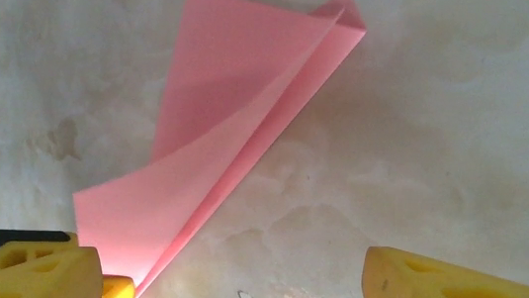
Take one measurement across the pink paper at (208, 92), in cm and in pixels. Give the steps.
Actual span ≈ 12.2 cm
Edges: (81, 243), (279, 9)
Apparent span = √((279 − 81)² + (243 − 9)²) = 307 px
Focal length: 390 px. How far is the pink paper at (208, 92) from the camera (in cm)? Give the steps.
Depth = focal length × actual span / apparent span = 390 × 12.2 / 307 = 15.5 cm
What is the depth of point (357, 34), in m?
0.123
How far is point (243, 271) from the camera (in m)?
0.156
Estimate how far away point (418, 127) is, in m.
0.112
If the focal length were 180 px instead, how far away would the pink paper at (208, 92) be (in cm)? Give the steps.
Depth = focal length × actual span / apparent span = 180 × 12.2 / 307 = 7.2 cm
